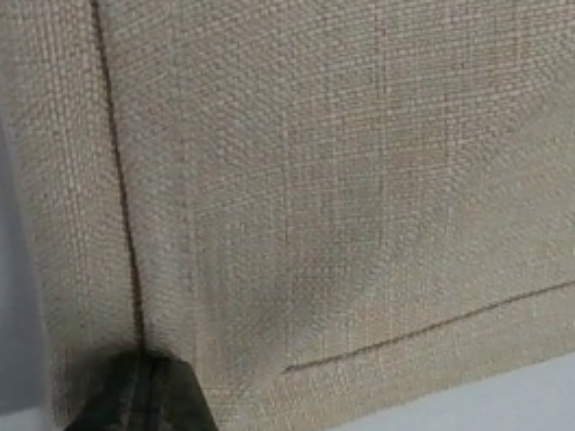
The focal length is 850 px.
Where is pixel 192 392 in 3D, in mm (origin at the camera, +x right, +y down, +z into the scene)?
(-14, 26, 121)

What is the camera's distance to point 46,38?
0.364 feet

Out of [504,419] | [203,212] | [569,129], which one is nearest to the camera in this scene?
[203,212]

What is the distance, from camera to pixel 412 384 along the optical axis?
18.2 cm

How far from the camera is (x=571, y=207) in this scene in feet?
0.573

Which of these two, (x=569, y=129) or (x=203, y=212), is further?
(x=569, y=129)

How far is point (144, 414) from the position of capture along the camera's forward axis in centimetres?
11.1

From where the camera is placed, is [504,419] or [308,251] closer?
[308,251]

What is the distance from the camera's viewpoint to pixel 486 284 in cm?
17.5

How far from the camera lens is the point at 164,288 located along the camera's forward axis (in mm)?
140

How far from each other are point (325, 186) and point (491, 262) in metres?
0.046

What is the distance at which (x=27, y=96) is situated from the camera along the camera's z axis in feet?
0.372

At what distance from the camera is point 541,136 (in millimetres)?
160

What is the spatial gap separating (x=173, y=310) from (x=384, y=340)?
4.8cm

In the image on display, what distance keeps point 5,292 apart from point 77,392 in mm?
25

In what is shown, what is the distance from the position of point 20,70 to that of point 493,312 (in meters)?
0.112

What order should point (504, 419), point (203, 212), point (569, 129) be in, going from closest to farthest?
point (203, 212) < point (569, 129) < point (504, 419)

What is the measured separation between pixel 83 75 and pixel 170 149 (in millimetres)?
18

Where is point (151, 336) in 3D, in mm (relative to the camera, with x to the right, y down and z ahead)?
(-23, 21, 144)

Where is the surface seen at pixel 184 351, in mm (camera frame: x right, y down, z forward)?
(-18, 24, 149)

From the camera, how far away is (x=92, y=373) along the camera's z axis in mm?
143

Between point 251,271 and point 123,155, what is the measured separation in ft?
0.109
